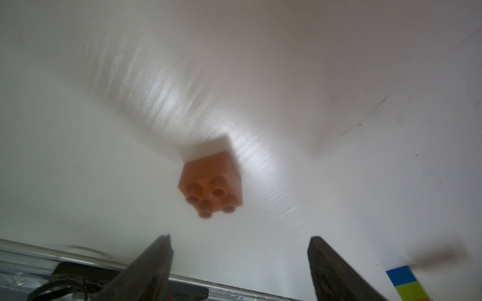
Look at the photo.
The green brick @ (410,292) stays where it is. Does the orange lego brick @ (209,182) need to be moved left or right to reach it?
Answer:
right
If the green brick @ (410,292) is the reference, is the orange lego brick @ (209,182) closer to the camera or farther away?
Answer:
closer
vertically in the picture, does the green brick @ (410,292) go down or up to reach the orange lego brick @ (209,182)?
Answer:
up
